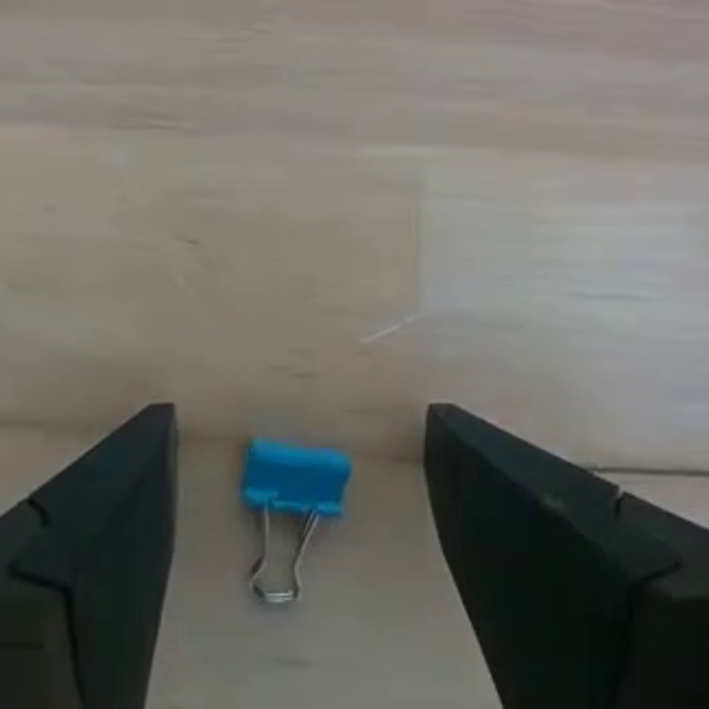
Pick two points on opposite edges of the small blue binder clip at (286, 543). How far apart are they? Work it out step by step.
Physical size ~ 2.5 cm
Opposite edges: (278, 602), (301, 447)
Size in pixels = sqrt((301 - 278)**2 + (602 - 447)**2) = 157 px
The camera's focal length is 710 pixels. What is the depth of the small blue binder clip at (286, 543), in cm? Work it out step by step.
Depth = focal length * physical size / size in pixels = 710 * 2.5 / 157 = 11.3 cm
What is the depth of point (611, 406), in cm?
11.1
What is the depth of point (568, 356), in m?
0.11
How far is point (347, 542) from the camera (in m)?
0.11
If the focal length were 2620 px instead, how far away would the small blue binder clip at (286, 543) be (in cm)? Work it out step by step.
Depth = focal length * physical size / size in pixels = 2620 * 2.5 / 157 = 41.7 cm
